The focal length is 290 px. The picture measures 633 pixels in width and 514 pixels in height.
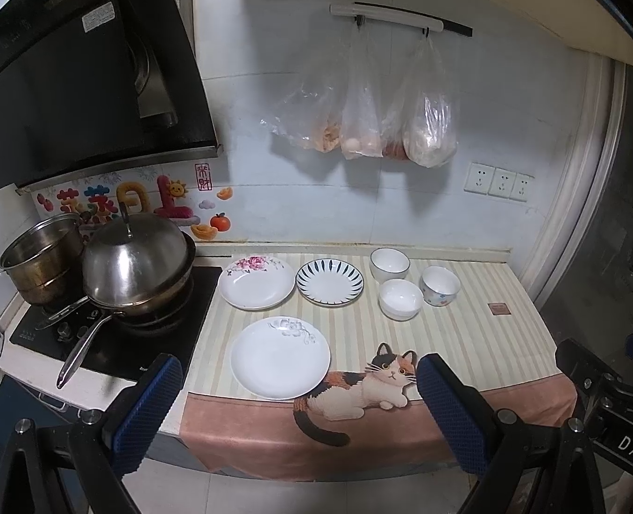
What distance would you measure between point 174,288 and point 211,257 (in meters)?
0.305

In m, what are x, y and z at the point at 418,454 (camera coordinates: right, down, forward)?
(0.223, 0.408, 0.473)

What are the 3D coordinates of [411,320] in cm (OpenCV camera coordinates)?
(24.7, 16.0, 70.5)

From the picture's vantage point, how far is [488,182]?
2.447ft

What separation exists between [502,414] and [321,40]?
2.324ft

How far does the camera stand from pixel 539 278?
789mm

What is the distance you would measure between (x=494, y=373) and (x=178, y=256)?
811 mm

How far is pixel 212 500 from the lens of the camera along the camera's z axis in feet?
2.712

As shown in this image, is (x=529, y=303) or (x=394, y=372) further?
(x=529, y=303)

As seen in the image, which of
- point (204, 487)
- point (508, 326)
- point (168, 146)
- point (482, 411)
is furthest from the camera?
point (204, 487)

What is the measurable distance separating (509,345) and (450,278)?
0.872 ft

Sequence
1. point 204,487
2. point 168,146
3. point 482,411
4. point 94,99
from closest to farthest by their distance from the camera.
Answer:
point 482,411
point 94,99
point 168,146
point 204,487

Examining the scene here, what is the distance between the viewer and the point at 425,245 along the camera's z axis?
2.927 feet

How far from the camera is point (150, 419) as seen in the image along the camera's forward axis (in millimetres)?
79

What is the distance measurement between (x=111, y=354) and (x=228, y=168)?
575mm

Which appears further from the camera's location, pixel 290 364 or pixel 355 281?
pixel 355 281

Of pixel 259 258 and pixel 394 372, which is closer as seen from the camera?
pixel 394 372

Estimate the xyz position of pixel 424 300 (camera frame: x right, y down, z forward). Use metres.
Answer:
(0.305, 0.120, 0.762)

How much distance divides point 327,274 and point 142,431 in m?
0.765

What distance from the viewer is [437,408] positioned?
97 mm

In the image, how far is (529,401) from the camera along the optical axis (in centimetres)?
49.3

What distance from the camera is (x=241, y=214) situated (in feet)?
2.675

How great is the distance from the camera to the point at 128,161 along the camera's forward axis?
0.587 m
